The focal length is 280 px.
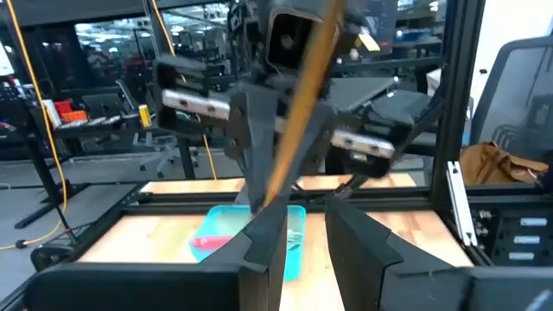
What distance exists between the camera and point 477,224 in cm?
57.8

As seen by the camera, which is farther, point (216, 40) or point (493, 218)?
point (216, 40)

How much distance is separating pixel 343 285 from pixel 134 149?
12.803 ft

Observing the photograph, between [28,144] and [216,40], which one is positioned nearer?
[28,144]

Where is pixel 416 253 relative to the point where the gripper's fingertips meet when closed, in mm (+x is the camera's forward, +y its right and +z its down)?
(-47, 21, 2)

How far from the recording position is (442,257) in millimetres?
463

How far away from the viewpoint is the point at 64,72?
11.099 ft

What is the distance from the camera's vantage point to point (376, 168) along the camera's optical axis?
0.222 m

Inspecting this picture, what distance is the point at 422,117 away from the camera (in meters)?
0.503

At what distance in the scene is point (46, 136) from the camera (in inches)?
77.66

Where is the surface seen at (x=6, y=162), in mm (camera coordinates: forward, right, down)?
(3789, -3726, 61)

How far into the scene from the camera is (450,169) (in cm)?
52.9

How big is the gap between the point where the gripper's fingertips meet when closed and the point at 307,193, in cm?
54.6

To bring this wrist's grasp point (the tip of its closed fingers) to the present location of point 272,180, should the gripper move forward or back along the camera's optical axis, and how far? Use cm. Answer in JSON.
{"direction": "forward", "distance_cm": 3.2}

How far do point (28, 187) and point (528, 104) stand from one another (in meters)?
4.273

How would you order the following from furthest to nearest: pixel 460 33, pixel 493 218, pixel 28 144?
1. pixel 28 144
2. pixel 493 218
3. pixel 460 33

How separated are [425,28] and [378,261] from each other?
3.957m

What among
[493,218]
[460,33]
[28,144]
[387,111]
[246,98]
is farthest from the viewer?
[28,144]

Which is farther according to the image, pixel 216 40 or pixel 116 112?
pixel 216 40

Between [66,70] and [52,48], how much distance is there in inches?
10.49

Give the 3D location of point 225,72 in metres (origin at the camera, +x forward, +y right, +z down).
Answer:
(3.426, -0.662, -1.057)

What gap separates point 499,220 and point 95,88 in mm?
4098

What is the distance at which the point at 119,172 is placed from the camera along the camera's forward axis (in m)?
3.242

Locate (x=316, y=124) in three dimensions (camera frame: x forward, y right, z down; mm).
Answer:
(178, 24, -21)

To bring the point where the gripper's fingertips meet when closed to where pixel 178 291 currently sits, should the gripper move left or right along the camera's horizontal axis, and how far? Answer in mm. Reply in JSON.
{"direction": "left", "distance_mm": 23}

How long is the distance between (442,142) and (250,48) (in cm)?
42.4

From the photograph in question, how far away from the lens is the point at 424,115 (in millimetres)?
502
